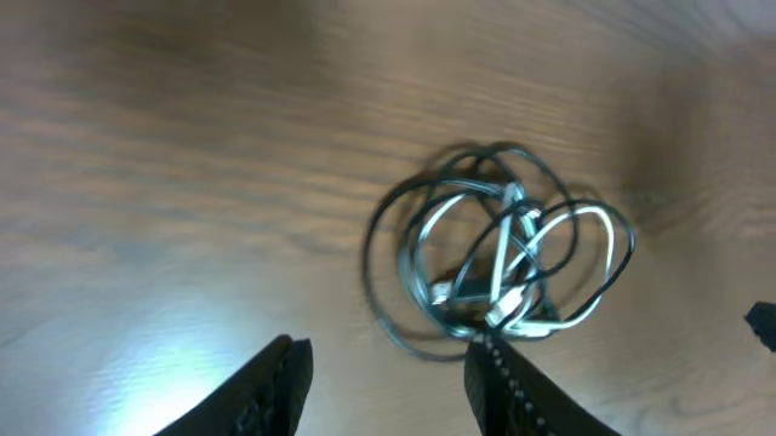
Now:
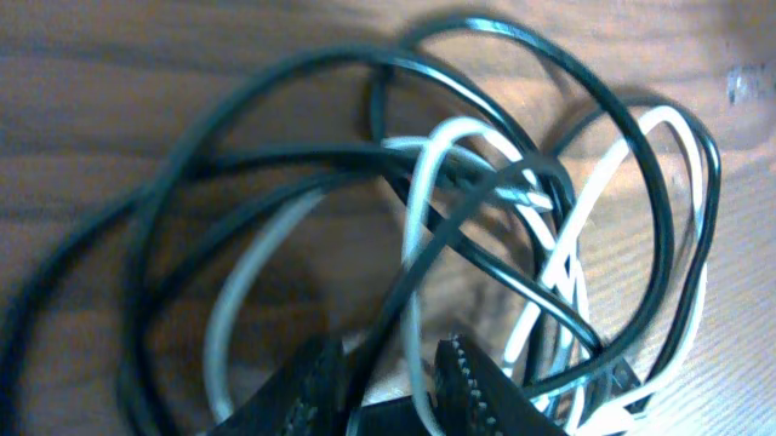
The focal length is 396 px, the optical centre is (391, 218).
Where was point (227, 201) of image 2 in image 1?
[430, 197]
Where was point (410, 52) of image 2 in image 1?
[491, 156]
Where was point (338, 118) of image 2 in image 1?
[465, 175]
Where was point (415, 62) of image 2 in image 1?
[492, 160]
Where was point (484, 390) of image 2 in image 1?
on the gripper
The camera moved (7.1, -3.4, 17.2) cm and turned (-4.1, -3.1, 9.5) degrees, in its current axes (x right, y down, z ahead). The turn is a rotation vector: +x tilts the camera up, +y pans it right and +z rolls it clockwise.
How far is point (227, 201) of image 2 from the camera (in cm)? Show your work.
In image 1: (430, 197)
Lens distortion: small
Corrected for the turn = (430, 197) rotated by (4.1, 3.1, -9.5) degrees = (446, 160)
Shift in x = 446 − 227 = 219 px
Pixels from centre = 446 − 391 = 55 px
Depth = (focal length × move right − pixels from centre × move ahead) / shift = (396 × 7.1 − 55 × 17.2) / 219 = (2811.6 − 946) / 219 = 1865.6 / 219 = 8.5 cm
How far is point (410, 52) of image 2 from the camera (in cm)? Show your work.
In image 1: (491, 156)
Lens distortion: small
Corrected for the turn = (491, 156) rotated by (4.1, 3.1, -9.5) degrees = (501, 108)
Shift in x = 501 − 410 = 91 px
Pixels from centre = 501 − 391 = 110 px
Depth = (focal length × move right − pixels from centre × move ahead) / shift = (396 × 7.1 − 110 × 17.2) / 91 = (2811.6 − 1892) / 91 = 919.6 / 91 = 10.1 cm
